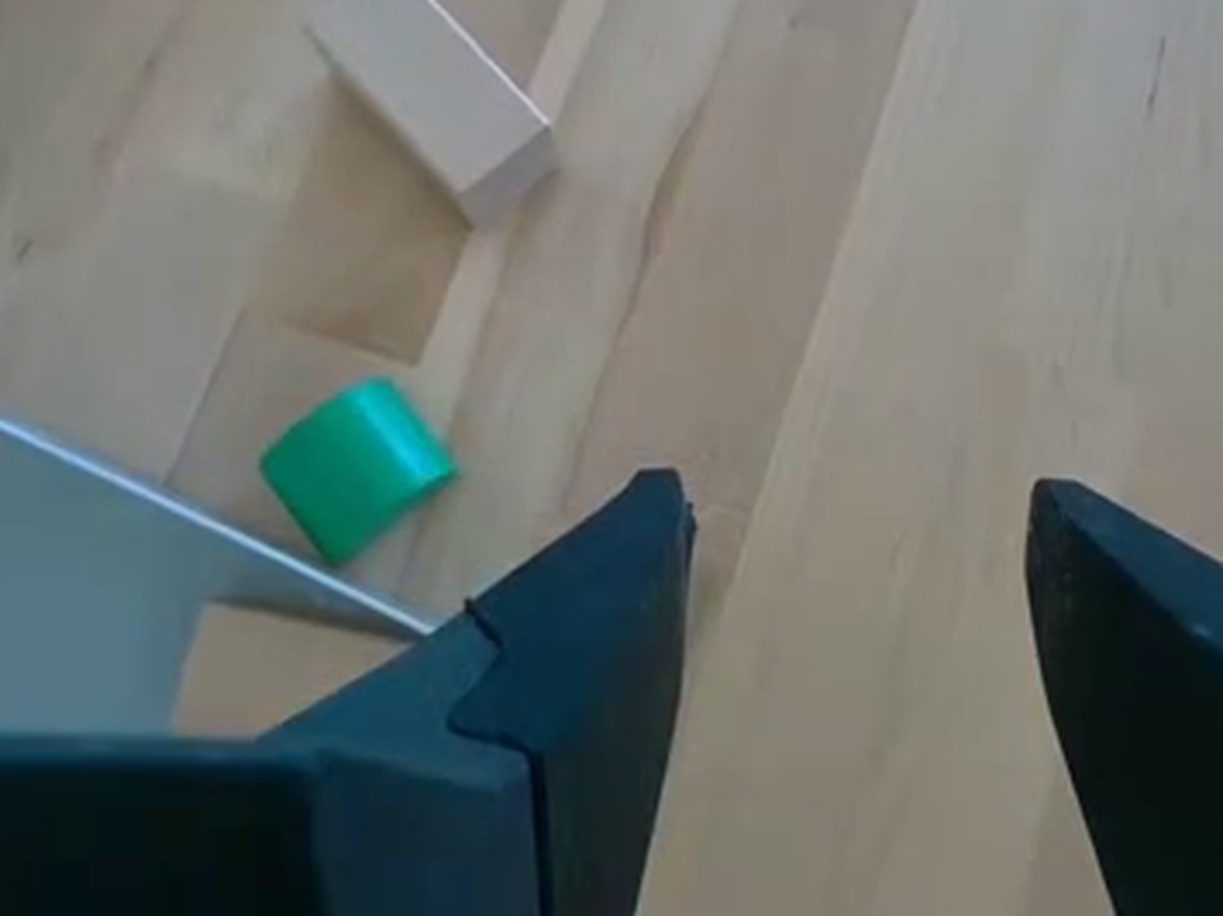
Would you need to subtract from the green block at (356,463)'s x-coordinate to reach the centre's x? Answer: no
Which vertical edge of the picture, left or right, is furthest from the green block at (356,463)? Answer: right
